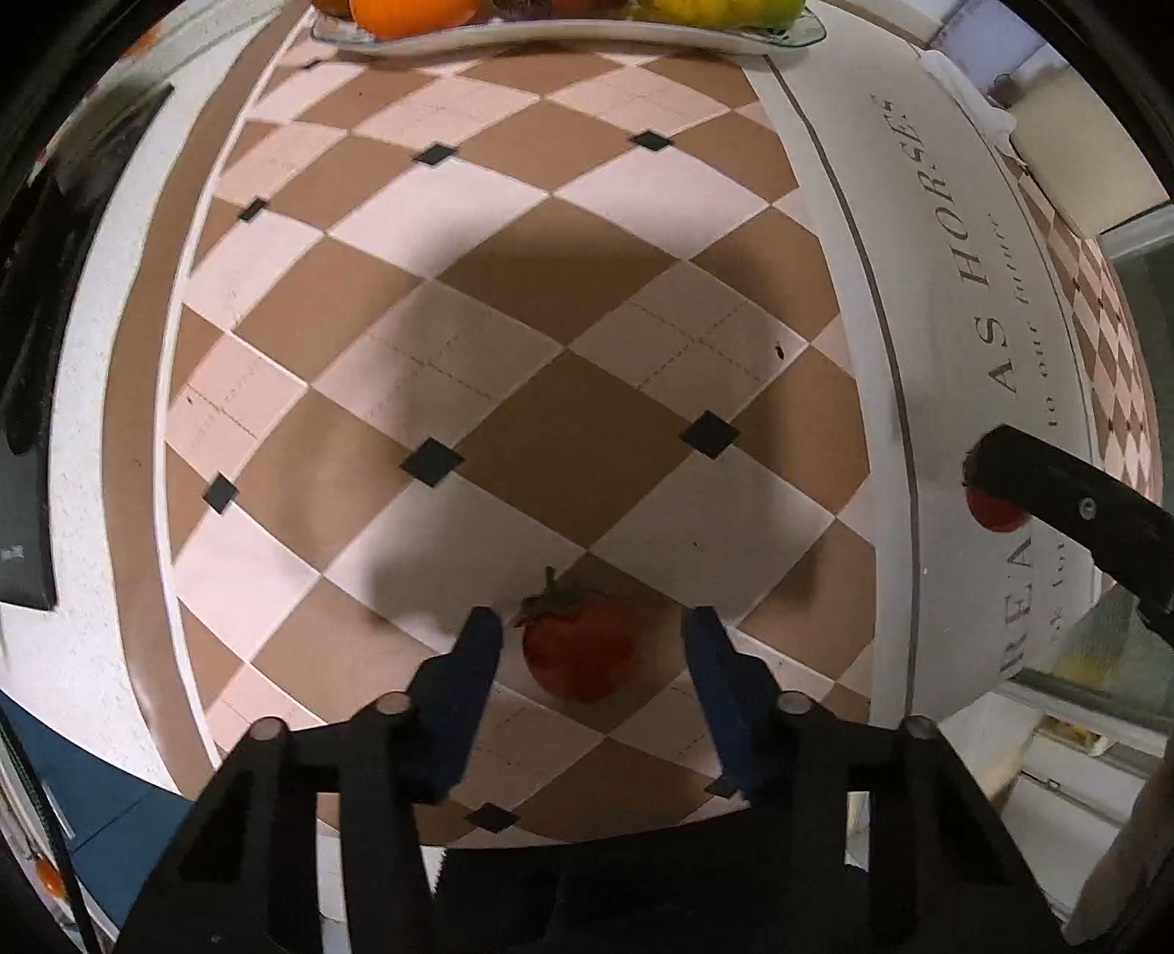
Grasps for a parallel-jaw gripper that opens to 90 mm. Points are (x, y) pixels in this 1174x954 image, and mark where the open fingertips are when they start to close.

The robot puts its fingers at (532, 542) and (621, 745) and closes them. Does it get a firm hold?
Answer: No

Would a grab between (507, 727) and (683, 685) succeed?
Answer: No

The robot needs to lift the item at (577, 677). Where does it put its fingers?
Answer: [[491, 670], [667, 635]]

